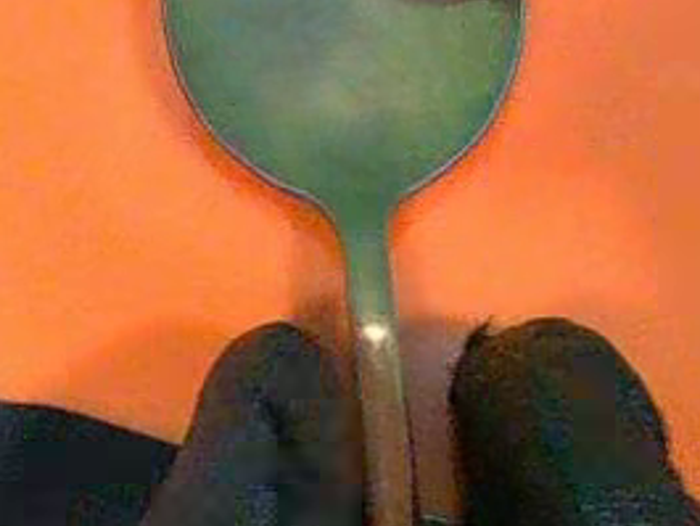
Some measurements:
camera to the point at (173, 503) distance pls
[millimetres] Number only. 73
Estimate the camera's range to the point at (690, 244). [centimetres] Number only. 11.1
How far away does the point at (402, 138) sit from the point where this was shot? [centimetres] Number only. 10.7
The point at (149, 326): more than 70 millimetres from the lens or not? Yes
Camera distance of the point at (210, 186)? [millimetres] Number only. 119
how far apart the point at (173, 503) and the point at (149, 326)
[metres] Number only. 0.039
